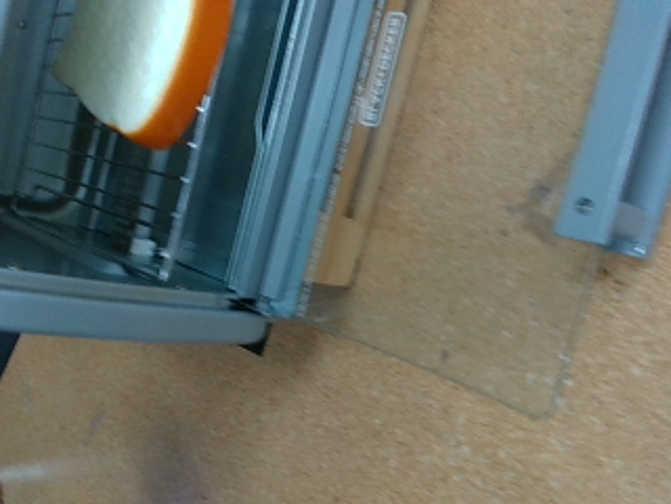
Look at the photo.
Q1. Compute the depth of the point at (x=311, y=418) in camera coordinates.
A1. 16.7 inches

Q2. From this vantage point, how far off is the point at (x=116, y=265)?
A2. 13.3 inches

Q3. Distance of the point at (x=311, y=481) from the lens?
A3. 16.4 inches

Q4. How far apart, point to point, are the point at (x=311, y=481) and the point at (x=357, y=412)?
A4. 2.4 inches

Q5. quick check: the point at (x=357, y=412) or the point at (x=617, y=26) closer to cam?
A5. the point at (x=617, y=26)

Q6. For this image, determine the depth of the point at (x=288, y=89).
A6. 13.9 inches

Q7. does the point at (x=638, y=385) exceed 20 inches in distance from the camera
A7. no

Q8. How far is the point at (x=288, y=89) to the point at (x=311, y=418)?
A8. 8.4 inches

